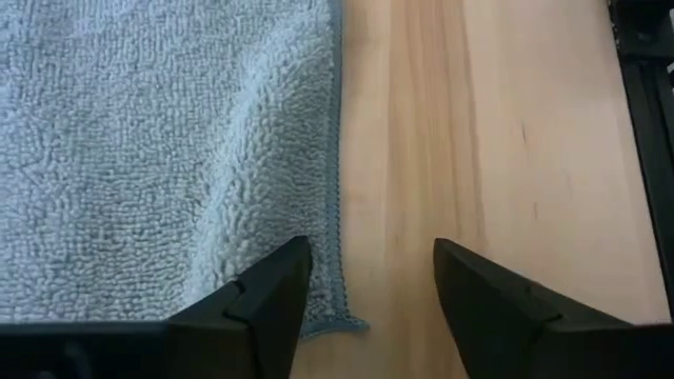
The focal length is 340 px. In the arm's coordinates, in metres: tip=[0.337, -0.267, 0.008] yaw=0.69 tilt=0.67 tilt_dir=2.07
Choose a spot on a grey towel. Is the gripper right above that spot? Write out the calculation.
Grey towel: pixel (170, 95)
Spot straight below the gripper: (371, 252)
Gap right in the picture: about -0.067 m
Gap up in the picture: about 0.050 m
Picture right, in the arm's axes = (cos(yaw), sin(yaw)) = (cos(0.69), sin(0.69)) = (0.771, 0.637)
Picture up, in the arm's axes = (-sin(yaw), cos(yaw)) = (-0.637, 0.771)
Move = gap right * picture right + gap up * picture up = -0.067 * (0.771, 0.637) + 0.050 * (-0.637, 0.771) = (-0.084, -0.004) m
Target = tip + move = (0.337, -0.267) + (-0.084, -0.004) = (0.253, -0.271) m
Distance to move = sqrt((-0.084)^2 + (-0.004)^2) = 0.084 m
Lined up (within 0.02 m)? 0.084 >= 0.02, so no
